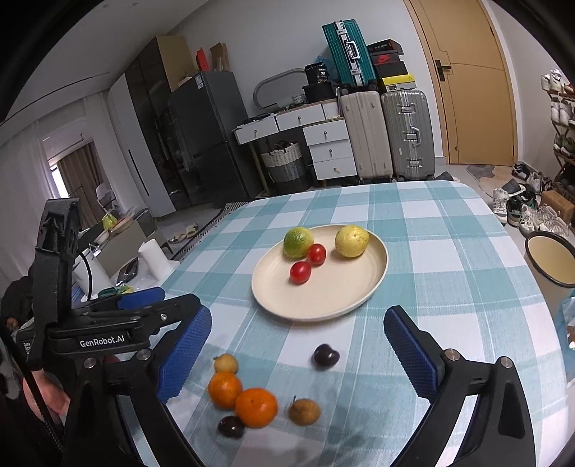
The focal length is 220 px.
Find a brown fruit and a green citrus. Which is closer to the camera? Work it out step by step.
Brown fruit: at (304, 412), depth ≈ 15.9 cm
Green citrus: at (298, 239), depth ≈ 36.3 cm
Comparison: 15.9 < 36.3
Answer: brown fruit
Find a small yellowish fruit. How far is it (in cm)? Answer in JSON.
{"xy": [226, 362], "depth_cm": 22.4}
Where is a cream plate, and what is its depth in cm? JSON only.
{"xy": [338, 286], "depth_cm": 31.0}
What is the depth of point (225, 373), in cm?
20.1
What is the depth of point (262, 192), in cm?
218.6
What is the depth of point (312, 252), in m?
0.347
